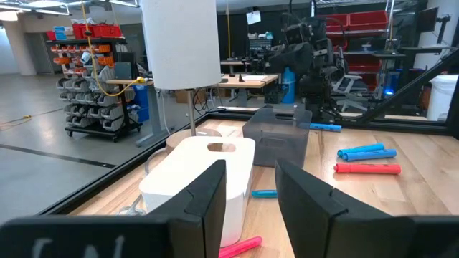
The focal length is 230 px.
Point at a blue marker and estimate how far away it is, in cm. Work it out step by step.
Position in the image: (384, 153)
Edges: (341, 157), (396, 152)
Span in the image = √((396 − 341)² + (157 − 152)²) = 55 px
Real span ≈ 12.5 cm
Distance from the camera = focal length × real span / span in the image = 230 × 12.5 / 55 = 52.3 cm
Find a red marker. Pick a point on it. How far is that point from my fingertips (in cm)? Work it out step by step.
Where the fingertips would meet: at (252, 171), depth ≈ 11.0 cm
Red marker: at (370, 168), depth ≈ 45.3 cm
Ahead = object depth − fingertip depth = 45.3 − 11.0 = 34.3 cm
Right of the fingertips ≈ 26.3 cm
Down from the fingertips ≈ 5.5 cm
Straight-line distance = √(ahead² + right² + down²) = √(34.3² + 26.3² + 5.5²) = 43.6 cm
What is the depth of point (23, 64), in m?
5.132
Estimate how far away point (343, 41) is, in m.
4.016
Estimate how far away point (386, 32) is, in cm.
378.4
